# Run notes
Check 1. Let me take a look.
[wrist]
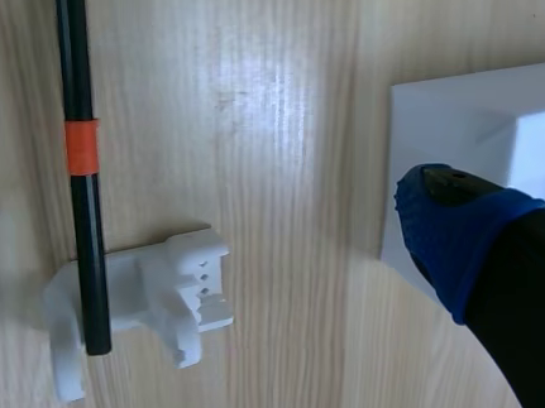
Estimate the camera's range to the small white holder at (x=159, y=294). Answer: 221 mm.
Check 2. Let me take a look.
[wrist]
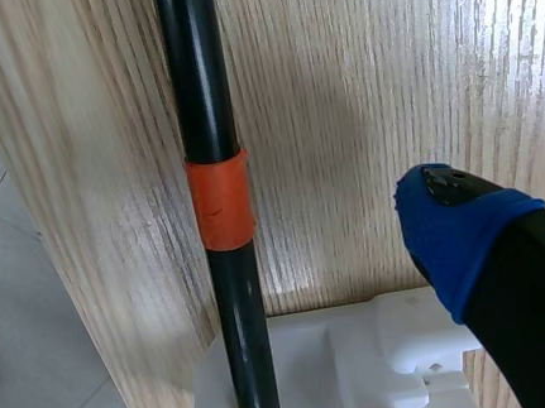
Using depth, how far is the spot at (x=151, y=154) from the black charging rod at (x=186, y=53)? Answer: 41 mm.
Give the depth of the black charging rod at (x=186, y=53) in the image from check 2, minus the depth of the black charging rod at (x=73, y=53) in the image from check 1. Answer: -78 mm.
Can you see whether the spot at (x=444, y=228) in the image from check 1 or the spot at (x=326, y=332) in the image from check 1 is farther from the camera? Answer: The spot at (x=326, y=332) in the image from check 1.
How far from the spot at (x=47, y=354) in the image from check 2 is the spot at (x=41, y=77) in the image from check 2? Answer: 1220 mm.
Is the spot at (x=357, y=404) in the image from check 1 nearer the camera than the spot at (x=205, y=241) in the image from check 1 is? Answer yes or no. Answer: No.
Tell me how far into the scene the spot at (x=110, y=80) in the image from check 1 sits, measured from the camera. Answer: 201 mm.
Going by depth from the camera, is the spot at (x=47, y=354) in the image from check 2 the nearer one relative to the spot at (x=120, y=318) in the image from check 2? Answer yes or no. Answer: No.
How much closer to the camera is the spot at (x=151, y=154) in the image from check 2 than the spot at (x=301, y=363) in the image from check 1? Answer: 186 mm.
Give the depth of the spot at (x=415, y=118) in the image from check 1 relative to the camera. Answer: 253 mm.
